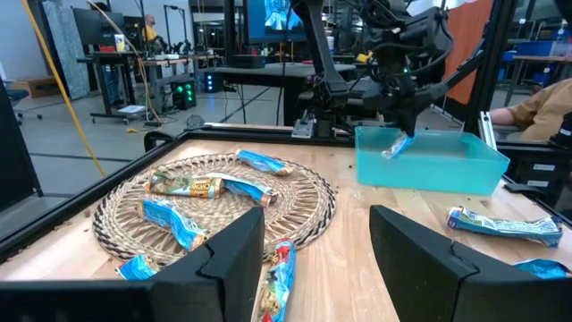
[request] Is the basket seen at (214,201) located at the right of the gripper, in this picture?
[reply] nope
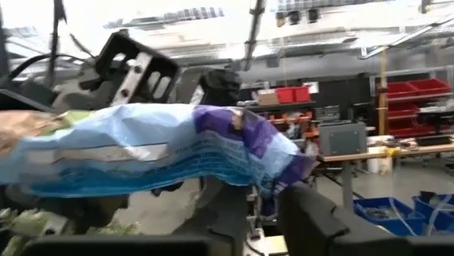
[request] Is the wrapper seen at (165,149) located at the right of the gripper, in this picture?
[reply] nope
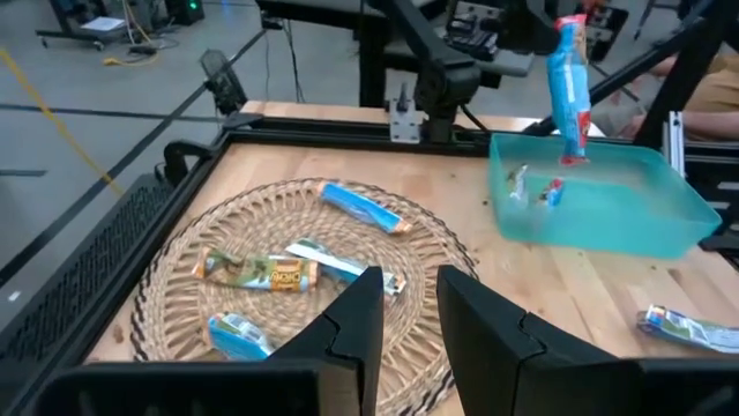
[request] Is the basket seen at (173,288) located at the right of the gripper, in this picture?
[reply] nope
